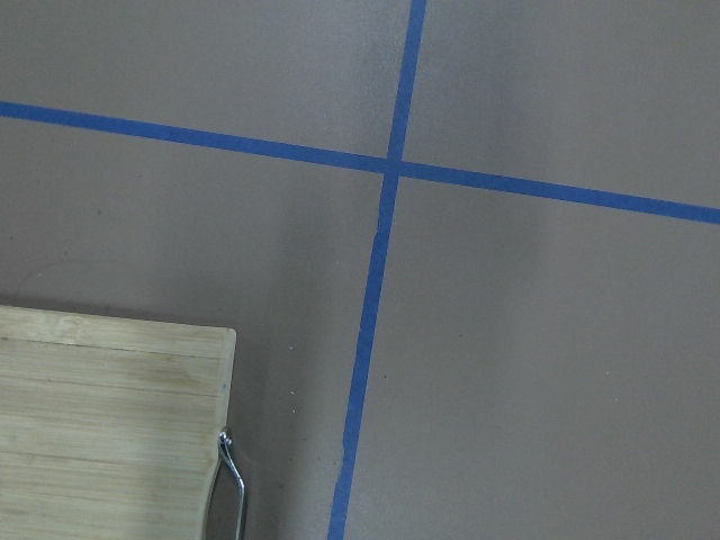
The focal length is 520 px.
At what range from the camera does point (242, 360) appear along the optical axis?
34.1 cm

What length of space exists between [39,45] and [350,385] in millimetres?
315

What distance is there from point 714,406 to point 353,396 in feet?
0.797

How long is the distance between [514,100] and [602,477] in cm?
26.1

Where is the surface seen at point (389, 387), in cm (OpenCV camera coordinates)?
(2.0, 7.9, 34.3)

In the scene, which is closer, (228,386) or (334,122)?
(228,386)

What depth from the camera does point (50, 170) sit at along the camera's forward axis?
0.348 m

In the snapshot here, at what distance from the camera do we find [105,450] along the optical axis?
0.319 metres

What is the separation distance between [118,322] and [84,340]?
0.92 inches

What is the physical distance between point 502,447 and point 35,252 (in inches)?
13.17

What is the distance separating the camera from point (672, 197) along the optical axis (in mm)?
358

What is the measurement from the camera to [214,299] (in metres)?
0.344

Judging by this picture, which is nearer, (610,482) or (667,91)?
(610,482)

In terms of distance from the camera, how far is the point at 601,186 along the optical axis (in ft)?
1.172

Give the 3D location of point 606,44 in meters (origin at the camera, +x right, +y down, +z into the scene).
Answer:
(0.174, -0.158, 0.366)

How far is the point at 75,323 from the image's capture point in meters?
0.324

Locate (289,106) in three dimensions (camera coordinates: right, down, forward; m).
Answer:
(-0.048, -0.111, 0.356)

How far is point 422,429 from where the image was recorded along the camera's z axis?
341 millimetres

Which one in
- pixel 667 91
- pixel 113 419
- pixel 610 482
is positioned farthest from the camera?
pixel 667 91

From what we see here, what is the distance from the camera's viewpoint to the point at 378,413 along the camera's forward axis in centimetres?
34.1

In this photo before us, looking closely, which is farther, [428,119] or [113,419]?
[428,119]

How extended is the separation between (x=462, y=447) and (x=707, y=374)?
173mm

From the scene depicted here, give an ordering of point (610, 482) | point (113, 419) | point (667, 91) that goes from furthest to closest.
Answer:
point (667, 91), point (610, 482), point (113, 419)
